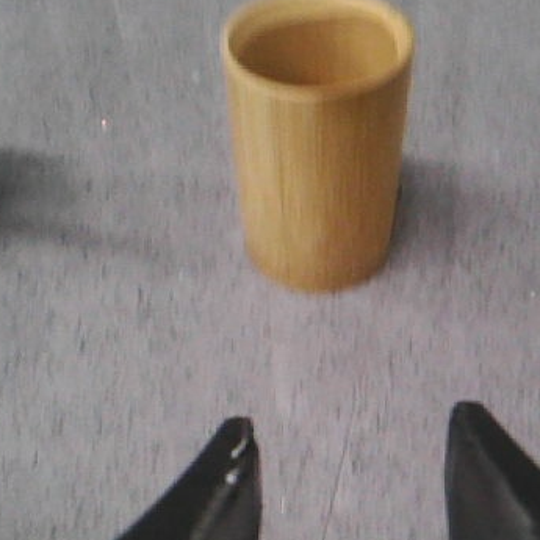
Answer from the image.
As seen in the frame, on which horizontal side of the fingertips is the bamboo cup?
Answer:
left
Looking at this image, if the gripper moves 44 cm forward, will the fingertips travel beyond the bamboo cup? Return a boolean.
Answer:
true
